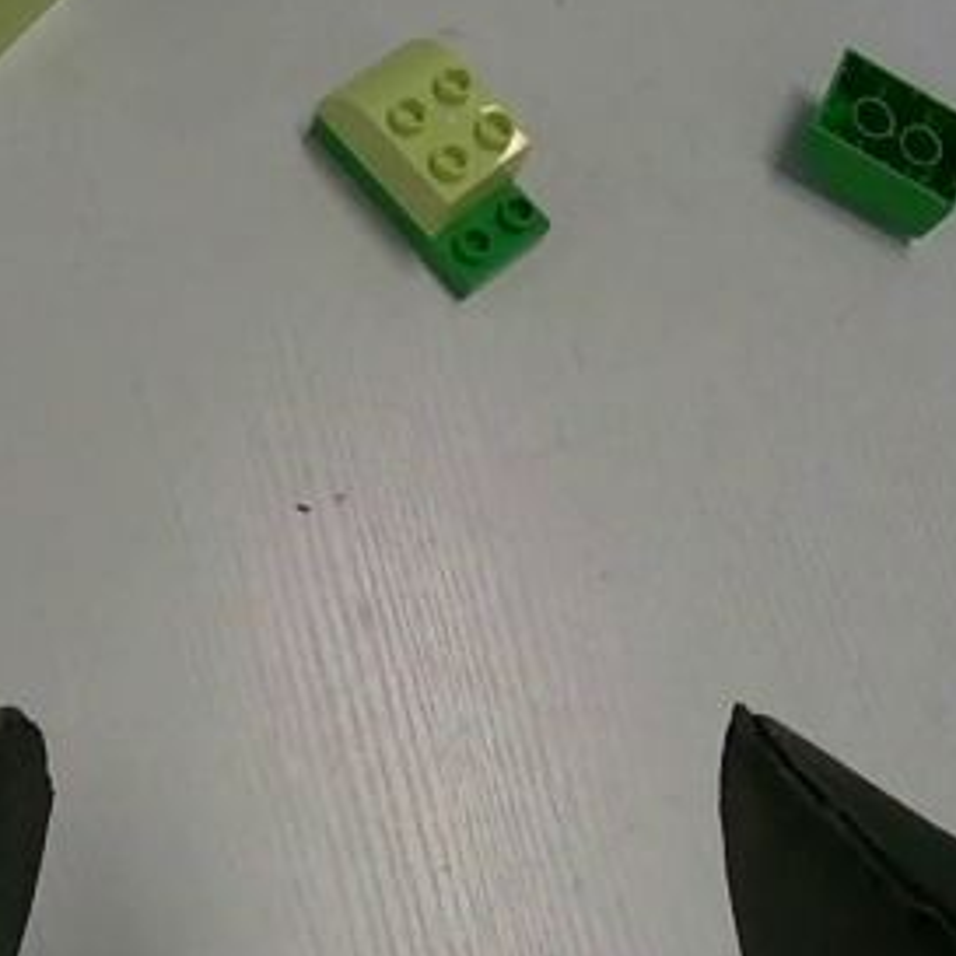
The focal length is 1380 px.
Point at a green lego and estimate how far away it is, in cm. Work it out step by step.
Position in the image: (884, 152)
Endpoints: (852, 209), (921, 91)
Size in pixels = √((921 - 852)² + (209 - 91)²) = 137 px
True size ≈ 4.0 cm
Distance = focal length × true size / size in pixels = 1380 × 4.0 / 137 = 40.3 cm
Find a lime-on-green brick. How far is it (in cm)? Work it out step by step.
Position in the image: (418, 117)
Endpoints: (369, 67), (486, 198)
Size in pixels = √((486 - 369)² + (198 - 67)²) = 176 px
True size ≈ 4.6 cm
Distance = focal length × true size / size in pixels = 1380 × 4.6 / 176 = 36.1 cm
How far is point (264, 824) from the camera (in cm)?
32.6
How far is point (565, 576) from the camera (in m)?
0.359
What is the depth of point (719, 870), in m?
0.349
